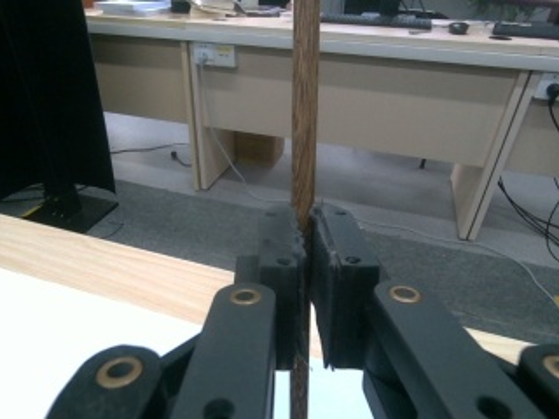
<question>the depth at the chopstick at column 303, row 131? Reply in plain English.</question>
<answer>8 centimetres, roughly.</answer>
<question>I'd like the distance from the camera to the surface at column 381, row 135. Reply in plain English.</question>
<answer>147 centimetres.</answer>
<question>Please compute the straight-line distance between the surface at column 102, row 276 and the chopstick at column 303, row 131. Reply in plain English.</question>
<answer>Looks like 40 centimetres.</answer>
